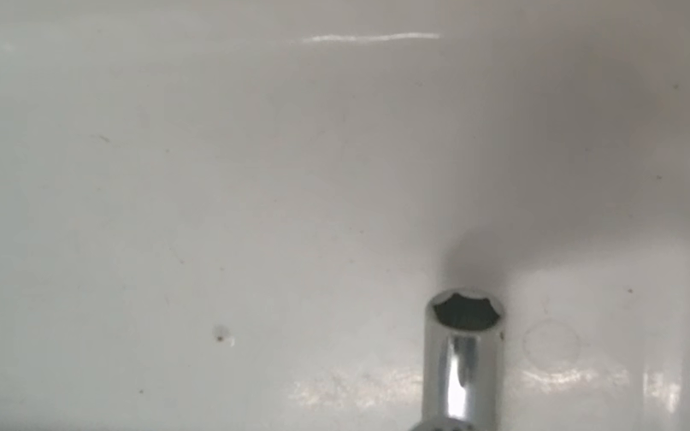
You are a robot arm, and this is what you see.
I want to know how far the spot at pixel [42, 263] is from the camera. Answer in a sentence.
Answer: Seen from the camera, the spot at pixel [42, 263] lies at a depth of 15.6 centimetres.
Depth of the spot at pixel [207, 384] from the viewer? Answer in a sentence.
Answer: The z-distance from the camera to the spot at pixel [207, 384] is 15.4 centimetres.
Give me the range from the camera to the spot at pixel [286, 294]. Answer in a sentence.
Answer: Judging by eye, the spot at pixel [286, 294] is 13.6 centimetres from the camera.
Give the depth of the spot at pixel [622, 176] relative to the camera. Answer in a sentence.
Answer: The camera is separated from the spot at pixel [622, 176] by 10.1 centimetres.
